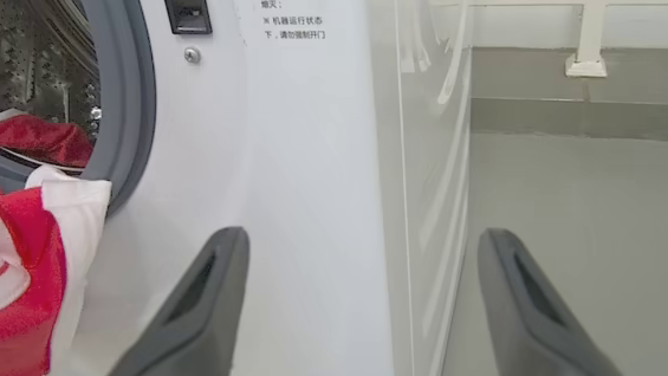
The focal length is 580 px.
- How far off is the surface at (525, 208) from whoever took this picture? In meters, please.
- about 0.944 m
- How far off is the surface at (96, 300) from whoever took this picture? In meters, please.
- about 0.459 m
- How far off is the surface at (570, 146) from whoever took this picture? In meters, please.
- about 1.094 m
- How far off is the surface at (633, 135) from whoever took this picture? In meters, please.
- about 1.076 m
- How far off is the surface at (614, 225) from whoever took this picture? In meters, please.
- about 0.880 m
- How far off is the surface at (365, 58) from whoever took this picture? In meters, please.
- about 0.267 m
